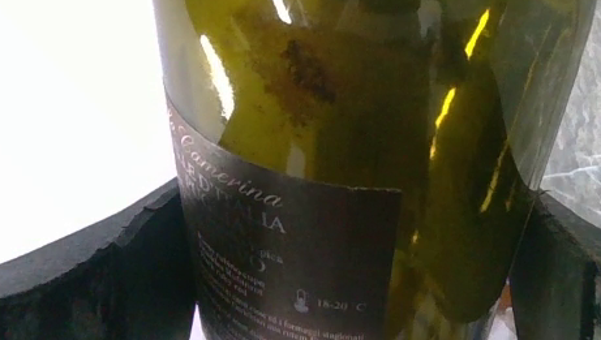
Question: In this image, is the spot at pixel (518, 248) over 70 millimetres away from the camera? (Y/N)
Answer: Y.

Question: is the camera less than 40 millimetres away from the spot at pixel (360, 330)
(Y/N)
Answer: N.

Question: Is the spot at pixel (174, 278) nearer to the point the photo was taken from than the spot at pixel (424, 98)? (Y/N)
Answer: N.

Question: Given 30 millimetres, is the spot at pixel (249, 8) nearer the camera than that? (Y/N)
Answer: N.

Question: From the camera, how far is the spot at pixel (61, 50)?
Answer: Approximately 565 millimetres.

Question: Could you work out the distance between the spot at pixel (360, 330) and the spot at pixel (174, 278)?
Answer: Approximately 39 millimetres.

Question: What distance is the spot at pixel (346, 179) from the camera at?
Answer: Approximately 77 millimetres.

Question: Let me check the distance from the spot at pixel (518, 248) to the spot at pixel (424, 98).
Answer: Approximately 66 millimetres.

